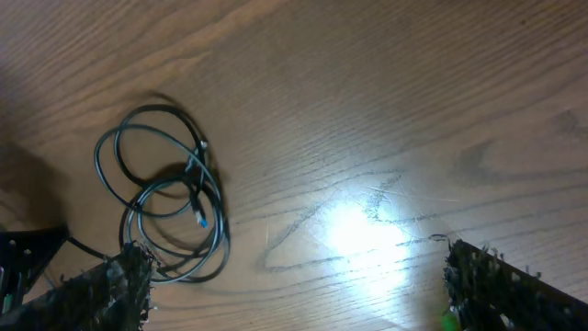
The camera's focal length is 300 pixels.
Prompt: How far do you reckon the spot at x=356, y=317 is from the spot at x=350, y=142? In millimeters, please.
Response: 198 millimeters

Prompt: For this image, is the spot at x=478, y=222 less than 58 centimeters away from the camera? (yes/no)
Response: Yes

